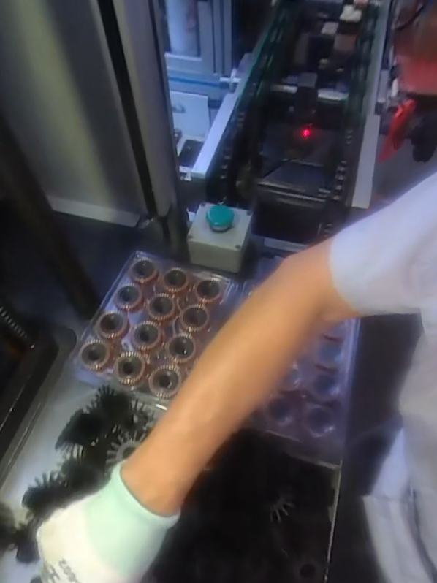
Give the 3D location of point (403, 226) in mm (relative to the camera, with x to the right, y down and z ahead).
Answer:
(128, -45, 287)

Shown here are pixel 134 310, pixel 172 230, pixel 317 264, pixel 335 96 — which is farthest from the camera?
pixel 335 96

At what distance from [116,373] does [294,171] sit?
635 millimetres

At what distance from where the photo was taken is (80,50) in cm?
42.6

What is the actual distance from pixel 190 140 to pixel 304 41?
2.602 ft

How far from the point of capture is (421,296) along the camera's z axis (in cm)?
28.2

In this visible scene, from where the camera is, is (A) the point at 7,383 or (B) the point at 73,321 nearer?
(A) the point at 7,383

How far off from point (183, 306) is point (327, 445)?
9.81 inches

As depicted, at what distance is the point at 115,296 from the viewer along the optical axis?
543mm

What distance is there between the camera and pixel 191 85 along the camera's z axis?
1018 mm

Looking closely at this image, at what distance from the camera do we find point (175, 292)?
0.548 m

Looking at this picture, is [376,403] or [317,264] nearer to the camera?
[317,264]

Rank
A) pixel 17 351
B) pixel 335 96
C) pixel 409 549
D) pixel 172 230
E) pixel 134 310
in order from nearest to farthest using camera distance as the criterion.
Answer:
1. pixel 409 549
2. pixel 17 351
3. pixel 134 310
4. pixel 172 230
5. pixel 335 96

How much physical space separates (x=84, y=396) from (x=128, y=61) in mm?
387

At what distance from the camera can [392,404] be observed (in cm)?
73.8

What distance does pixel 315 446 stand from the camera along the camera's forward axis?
497 millimetres

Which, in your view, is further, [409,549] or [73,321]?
[73,321]

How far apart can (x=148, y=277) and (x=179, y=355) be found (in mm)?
122

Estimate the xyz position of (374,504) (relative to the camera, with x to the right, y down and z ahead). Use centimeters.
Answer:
(17.9, 24.5, 47.8)

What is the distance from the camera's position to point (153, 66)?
1.434 feet

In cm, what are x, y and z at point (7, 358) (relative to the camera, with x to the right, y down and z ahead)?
(-24.5, 7.8, 48.3)

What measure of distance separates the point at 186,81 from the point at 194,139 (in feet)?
1.247

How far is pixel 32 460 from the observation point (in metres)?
0.494
